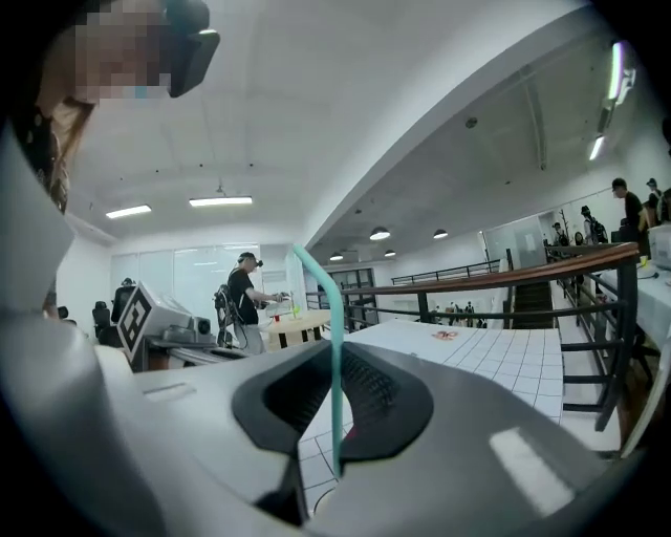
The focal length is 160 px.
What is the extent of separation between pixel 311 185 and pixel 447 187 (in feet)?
13.065

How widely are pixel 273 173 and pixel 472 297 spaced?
23.485ft

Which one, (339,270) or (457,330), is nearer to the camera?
(457,330)

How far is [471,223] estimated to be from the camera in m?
4.323

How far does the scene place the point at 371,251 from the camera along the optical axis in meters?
6.714

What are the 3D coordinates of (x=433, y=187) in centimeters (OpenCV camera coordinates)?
(277.4, -227.5, 392.6)

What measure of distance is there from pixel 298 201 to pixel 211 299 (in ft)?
10.962

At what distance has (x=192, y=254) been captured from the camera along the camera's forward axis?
9.820 feet

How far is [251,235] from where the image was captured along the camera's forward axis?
359.9cm

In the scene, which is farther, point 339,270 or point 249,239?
point 339,270

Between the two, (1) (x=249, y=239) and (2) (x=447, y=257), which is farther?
(2) (x=447, y=257)

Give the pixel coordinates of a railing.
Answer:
(544, 277)

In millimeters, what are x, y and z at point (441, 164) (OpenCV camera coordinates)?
(2477, -2418, 2999)

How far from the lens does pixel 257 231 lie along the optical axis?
3669 millimetres

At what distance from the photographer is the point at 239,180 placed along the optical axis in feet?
9.908

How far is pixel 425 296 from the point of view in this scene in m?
1.090

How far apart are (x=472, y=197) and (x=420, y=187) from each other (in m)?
2.082

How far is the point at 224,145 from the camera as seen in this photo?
206.8 centimetres

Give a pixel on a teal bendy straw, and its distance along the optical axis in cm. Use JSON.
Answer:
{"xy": [336, 347], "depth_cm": 10.6}
